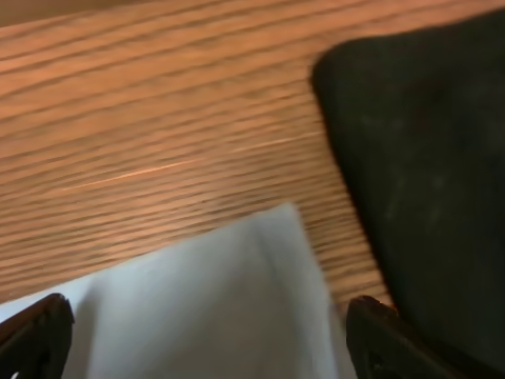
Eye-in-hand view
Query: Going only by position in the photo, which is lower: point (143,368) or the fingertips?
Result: In the photo, point (143,368) appears lower than the fingertips.
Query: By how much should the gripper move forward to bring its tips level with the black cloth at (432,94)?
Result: Roughly 6 centimetres.
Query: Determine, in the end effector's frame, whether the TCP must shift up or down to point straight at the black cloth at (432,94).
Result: It's up.
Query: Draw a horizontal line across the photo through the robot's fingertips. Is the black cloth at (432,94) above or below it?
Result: In the photo, the black cloth at (432,94) is above the robot's fingertips.
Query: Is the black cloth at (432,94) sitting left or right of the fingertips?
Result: The answer is right.
